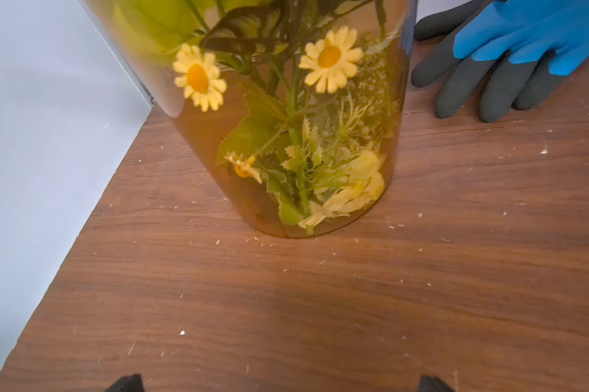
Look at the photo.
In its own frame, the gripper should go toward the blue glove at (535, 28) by 7.9 in to the right and 4.4 in up.
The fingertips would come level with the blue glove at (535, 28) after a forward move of 7.7 in.
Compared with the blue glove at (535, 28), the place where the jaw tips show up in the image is lower.
